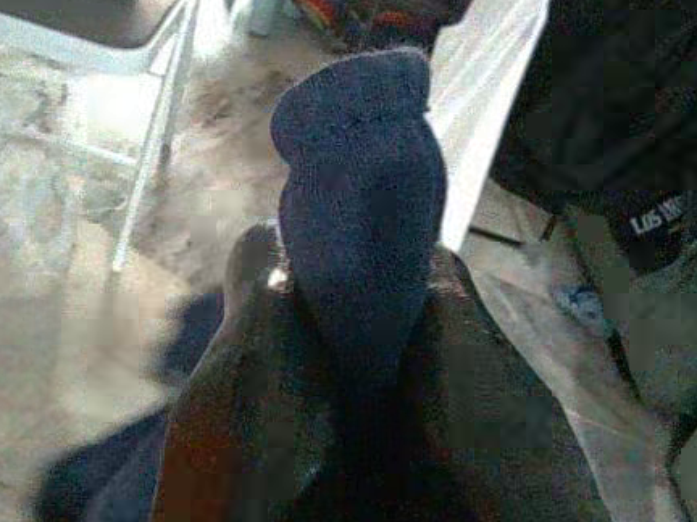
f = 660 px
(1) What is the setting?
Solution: It is a cluttered area with a pale, brightly lit floor.
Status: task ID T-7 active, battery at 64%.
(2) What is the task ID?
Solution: The task ID is T-7.
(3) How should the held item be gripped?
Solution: Pinch the fabric firmly
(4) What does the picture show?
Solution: A gripper holds a piece of dark blue fabric between its two dark fingers, with a pale floor and dark items behind it.
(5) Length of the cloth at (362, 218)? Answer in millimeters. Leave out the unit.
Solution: 34
